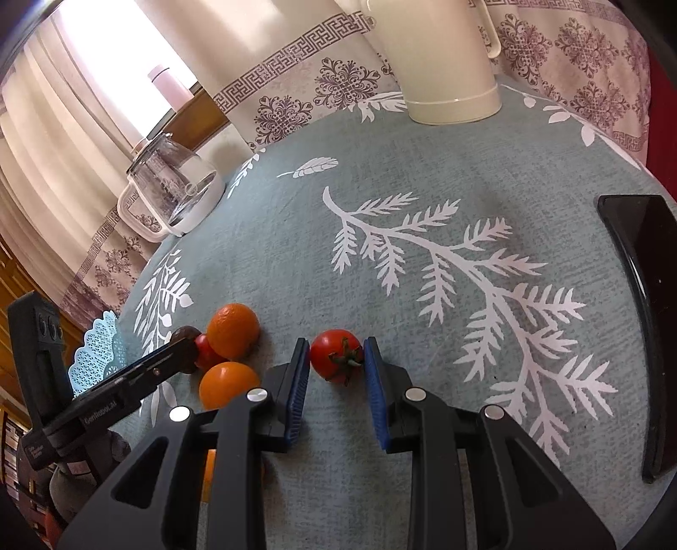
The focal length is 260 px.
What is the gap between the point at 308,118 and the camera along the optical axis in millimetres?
481

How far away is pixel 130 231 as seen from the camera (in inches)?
25.80

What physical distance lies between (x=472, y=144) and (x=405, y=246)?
13.1 cm

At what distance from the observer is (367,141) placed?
27.7 cm

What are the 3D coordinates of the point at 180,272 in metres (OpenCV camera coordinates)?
(-0.225, -0.009, 0.328)

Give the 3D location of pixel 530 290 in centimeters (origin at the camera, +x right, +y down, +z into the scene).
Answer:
(9.7, 0.6, 10.4)

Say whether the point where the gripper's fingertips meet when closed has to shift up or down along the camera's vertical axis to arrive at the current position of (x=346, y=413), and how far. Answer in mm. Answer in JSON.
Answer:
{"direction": "down", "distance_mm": 30}

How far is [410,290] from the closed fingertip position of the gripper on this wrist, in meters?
0.051

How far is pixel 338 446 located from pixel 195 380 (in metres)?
0.144

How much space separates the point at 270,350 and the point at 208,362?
0.053 metres

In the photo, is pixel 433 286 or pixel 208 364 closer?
pixel 433 286

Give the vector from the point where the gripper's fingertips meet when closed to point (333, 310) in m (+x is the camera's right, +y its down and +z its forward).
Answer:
(-0.003, -0.017, 0.029)

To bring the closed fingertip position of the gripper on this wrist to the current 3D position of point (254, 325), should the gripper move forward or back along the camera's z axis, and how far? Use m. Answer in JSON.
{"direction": "forward", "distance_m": 0.039}

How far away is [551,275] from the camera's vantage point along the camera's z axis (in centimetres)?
10.0

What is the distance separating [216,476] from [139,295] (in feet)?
1.561

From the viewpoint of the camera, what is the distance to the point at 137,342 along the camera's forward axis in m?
0.294

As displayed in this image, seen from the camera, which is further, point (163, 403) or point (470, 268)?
point (163, 403)

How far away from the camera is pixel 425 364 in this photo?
0.111 metres

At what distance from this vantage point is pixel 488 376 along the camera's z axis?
0.308ft

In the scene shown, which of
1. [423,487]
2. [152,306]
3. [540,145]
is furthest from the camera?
[152,306]

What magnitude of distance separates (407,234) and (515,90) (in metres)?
0.294

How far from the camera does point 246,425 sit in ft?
0.201

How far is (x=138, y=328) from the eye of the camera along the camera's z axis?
0.313m

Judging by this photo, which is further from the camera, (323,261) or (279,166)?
(279,166)

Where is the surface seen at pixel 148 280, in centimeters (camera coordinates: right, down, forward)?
(-35.1, 0.4, 39.5)

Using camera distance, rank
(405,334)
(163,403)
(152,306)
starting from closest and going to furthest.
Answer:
(405,334) < (163,403) < (152,306)

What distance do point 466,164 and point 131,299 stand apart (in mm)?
567
